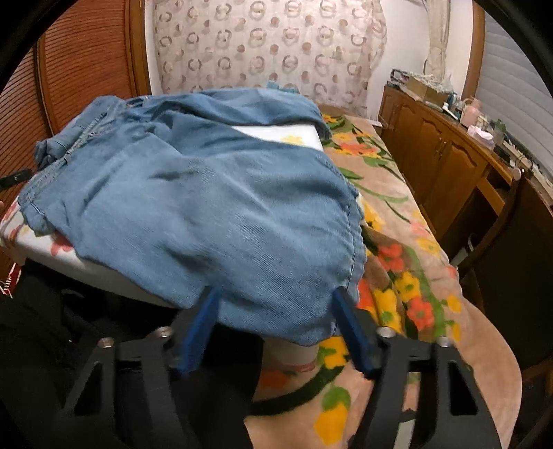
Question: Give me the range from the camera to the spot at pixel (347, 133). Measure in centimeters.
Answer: About 86.4 cm

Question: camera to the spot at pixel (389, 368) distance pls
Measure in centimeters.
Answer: About 5.2 cm

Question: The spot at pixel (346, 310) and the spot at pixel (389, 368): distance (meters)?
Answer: About 0.036 m

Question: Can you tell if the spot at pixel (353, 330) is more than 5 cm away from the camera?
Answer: Yes

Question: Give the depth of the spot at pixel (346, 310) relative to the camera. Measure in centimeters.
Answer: About 8.7 cm

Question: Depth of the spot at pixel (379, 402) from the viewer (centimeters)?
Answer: About 4.1 cm

